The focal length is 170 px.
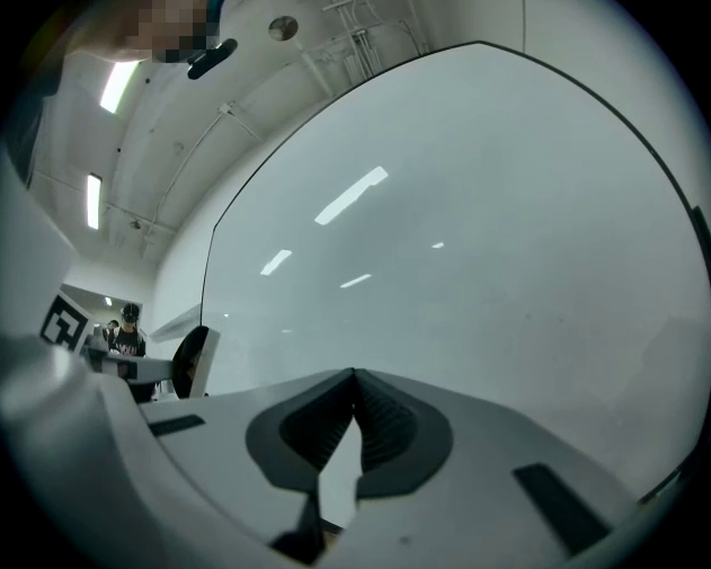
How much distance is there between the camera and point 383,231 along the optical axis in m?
0.171

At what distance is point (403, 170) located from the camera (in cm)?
17.0

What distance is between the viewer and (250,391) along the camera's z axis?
0.839ft

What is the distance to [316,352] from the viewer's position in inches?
7.53

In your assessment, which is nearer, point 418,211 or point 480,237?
point 480,237

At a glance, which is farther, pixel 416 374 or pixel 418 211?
pixel 418 211

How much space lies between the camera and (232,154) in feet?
4.545

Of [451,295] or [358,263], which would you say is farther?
[358,263]

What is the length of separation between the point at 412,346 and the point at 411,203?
0.138 meters

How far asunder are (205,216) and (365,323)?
217.9 centimetres

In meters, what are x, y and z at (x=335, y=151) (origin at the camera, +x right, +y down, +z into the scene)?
(-0.035, -0.230, 0.248)

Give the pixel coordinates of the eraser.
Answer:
(203,370)

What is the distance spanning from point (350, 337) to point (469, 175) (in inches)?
7.95

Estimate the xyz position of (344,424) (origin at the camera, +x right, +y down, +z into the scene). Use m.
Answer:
(-0.007, 0.091, 0.092)

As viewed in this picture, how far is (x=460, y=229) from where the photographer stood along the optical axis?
0.428ft

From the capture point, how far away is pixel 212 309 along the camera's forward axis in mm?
449

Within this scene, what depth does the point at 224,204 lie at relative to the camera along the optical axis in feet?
3.938

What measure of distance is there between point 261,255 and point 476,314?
343 millimetres
